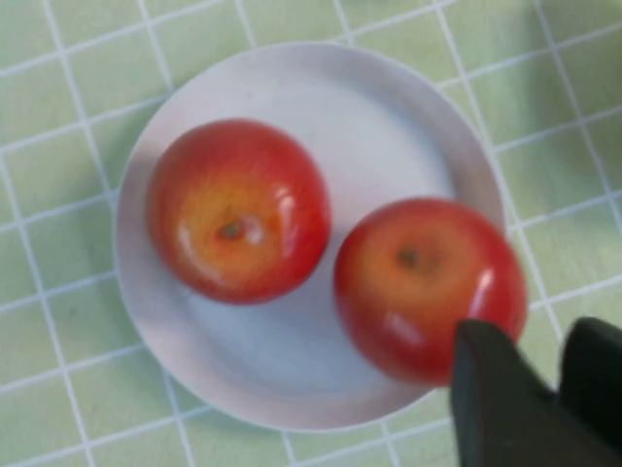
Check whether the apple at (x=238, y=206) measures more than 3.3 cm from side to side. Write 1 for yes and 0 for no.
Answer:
1
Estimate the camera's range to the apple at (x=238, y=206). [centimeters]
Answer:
Its depth is about 22.0 cm.
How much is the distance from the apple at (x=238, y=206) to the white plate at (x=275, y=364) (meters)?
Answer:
Just about 0.104 m.
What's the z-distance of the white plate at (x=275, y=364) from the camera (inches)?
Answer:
The white plate at (x=275, y=364) sits about 11.5 in away.
